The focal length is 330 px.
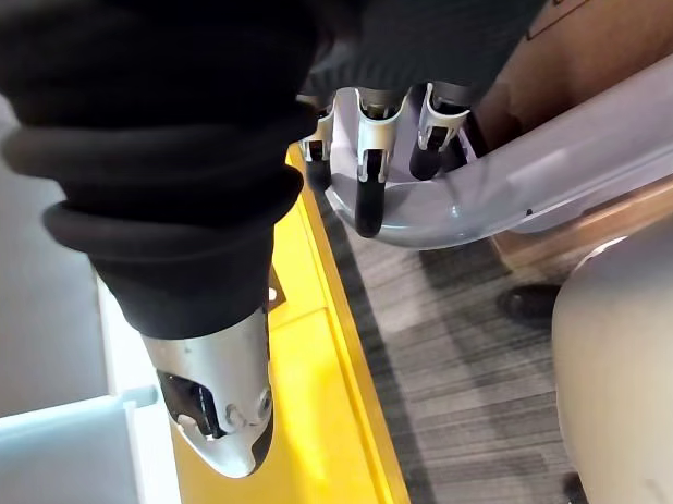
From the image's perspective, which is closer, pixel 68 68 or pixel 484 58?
pixel 68 68

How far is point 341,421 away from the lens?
1.525 feet

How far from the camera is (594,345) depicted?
8.6 centimetres

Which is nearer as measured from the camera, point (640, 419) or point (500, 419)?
point (640, 419)

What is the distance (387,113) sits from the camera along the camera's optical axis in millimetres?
111

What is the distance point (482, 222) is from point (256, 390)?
0.109 meters

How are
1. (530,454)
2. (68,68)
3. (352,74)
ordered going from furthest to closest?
1. (530,454)
2. (352,74)
3. (68,68)

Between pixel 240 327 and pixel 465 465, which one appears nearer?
pixel 240 327

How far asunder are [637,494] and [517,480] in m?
0.608

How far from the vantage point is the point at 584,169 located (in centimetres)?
12.5

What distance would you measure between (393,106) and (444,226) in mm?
56

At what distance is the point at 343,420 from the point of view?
0.463 meters

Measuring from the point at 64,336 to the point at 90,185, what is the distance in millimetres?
1032

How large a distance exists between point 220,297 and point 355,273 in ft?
2.176

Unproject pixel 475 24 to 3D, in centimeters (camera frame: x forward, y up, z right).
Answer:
(5.7, 3.7, 2.3)

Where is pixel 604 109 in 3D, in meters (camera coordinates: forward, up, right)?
(0.120, 0.049, 0.093)

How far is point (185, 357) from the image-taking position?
0.067 metres

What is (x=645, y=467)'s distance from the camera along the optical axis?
0.221ft

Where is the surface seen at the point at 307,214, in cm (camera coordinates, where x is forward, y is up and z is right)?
(54.5, 6.1, -4.7)

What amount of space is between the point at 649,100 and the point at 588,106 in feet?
0.056

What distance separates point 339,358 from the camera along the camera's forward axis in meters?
0.483

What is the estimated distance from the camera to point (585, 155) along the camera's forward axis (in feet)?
0.402

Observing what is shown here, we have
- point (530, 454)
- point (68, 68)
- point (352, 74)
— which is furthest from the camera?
point (530, 454)
